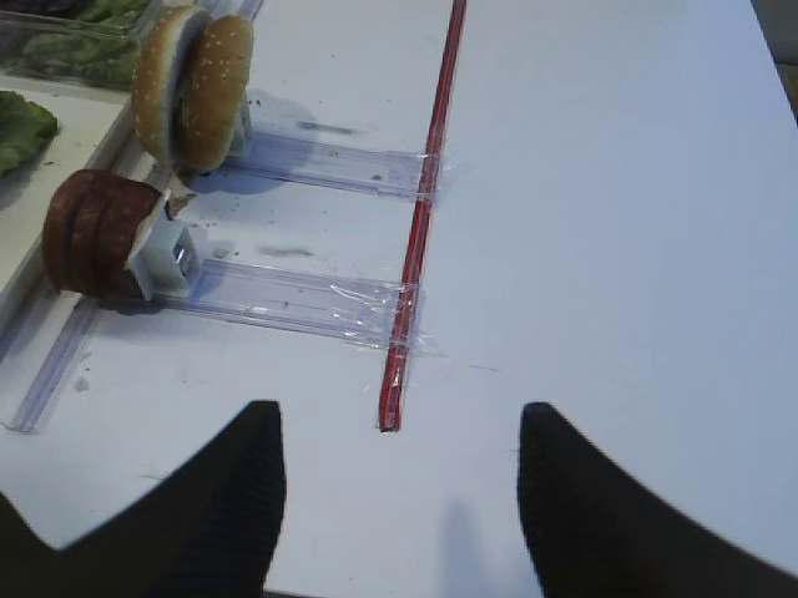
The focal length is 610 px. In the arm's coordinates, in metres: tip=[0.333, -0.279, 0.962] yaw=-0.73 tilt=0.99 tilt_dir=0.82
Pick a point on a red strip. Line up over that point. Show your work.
Red strip: pixel (418, 238)
Where the gripper would land: (382, 588)
Offset right in the image ~ 0.018 m
Offset up in the image ~ 0.192 m
Image right, in the arm's axes = (cos(yaw), sin(yaw)) = (cos(-0.73), sin(-0.73)) = (0.745, -0.667)
Image up, in the arm's axes = (-sin(yaw), cos(yaw)) = (0.667, 0.745)
Move = offset right * image right + offset up * image up = 0.018 * (0.745, -0.667) + 0.192 * (0.667, 0.745) = (0.141, 0.131) m
New position = tip + move = (0.333, -0.279) + (0.141, 0.131) = (0.474, -0.148) m
Length of the move = sqrt(0.141**2 + 0.131**2) = 0.192 m
Lined up before moving (within 0.02 m)? 0.192 >= 0.02, so no
